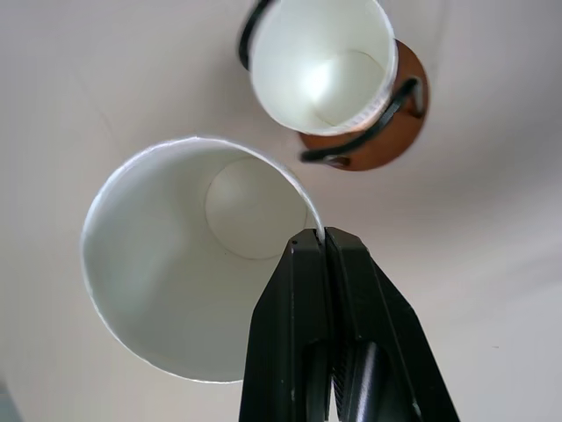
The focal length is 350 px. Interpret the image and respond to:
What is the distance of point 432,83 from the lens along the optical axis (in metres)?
0.249

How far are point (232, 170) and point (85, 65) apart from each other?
301 mm

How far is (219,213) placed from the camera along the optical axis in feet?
0.578

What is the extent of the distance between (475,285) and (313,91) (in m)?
0.190

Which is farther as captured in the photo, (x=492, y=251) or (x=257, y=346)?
(x=492, y=251)

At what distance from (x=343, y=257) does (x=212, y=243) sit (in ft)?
0.363

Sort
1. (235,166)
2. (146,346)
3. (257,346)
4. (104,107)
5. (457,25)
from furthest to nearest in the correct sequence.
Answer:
(104,107), (457,25), (235,166), (146,346), (257,346)

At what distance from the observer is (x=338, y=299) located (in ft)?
0.221

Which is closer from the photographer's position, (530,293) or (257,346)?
(257,346)

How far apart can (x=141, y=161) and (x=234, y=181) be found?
81mm

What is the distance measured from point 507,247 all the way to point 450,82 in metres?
0.126

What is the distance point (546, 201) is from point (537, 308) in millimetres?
77

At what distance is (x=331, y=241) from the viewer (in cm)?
8.2

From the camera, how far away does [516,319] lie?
0.253m

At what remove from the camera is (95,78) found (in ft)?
1.202

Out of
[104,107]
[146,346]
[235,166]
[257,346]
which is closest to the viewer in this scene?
[257,346]

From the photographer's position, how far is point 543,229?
0.239 metres

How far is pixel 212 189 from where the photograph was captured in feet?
0.572

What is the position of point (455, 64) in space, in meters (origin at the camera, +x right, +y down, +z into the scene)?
(0.124, -0.105, 0.244)

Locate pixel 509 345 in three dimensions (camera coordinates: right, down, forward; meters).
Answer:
(0.172, 0.100, 0.258)

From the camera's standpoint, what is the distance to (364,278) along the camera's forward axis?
0.225 feet

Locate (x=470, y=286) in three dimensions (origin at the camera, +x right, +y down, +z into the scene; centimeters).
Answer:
(14.3, 5.6, 26.0)
